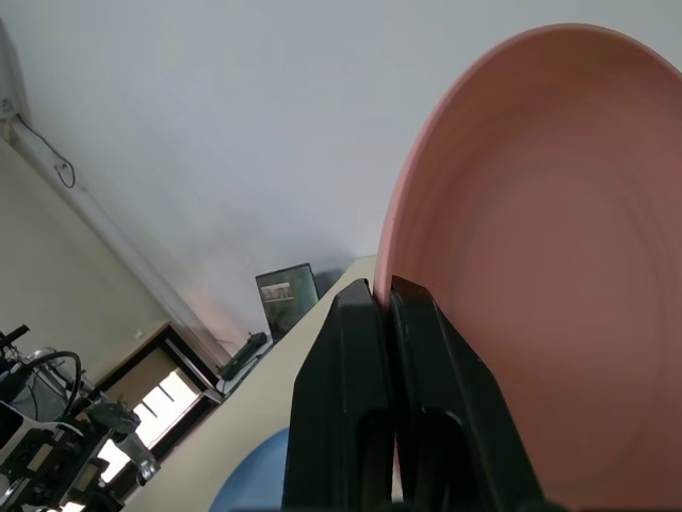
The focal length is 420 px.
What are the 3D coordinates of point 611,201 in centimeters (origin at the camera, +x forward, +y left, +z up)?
(15.7, -10.4, 2.1)

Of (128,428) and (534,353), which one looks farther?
(128,428)

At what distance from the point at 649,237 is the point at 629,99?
0.054m

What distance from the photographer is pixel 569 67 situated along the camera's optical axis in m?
0.130

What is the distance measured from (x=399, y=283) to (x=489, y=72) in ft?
0.211

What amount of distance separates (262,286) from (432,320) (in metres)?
1.150

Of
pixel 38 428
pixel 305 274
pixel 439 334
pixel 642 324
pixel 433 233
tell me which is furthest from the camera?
pixel 305 274

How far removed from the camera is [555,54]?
12.2cm

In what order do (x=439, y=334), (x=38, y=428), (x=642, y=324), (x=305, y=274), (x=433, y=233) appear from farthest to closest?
(x=305, y=274) → (x=38, y=428) → (x=642, y=324) → (x=433, y=233) → (x=439, y=334)

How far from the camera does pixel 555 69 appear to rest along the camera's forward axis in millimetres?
128

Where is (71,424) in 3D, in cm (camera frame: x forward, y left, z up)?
(32.9, 21.0, -13.3)

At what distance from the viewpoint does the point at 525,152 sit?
142mm

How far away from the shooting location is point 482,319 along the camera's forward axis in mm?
128

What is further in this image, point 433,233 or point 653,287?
point 653,287

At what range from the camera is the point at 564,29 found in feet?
0.379

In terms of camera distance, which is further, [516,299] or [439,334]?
[516,299]

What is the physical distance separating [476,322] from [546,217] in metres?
0.049

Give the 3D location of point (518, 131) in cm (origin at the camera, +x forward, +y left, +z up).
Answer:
(13.8, -6.0, 4.1)

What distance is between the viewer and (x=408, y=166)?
0.090 metres

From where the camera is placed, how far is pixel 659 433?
14.6 centimetres

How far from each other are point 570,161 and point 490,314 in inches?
2.61

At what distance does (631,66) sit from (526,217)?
0.192 feet

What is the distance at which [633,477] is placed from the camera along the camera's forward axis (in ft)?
0.446
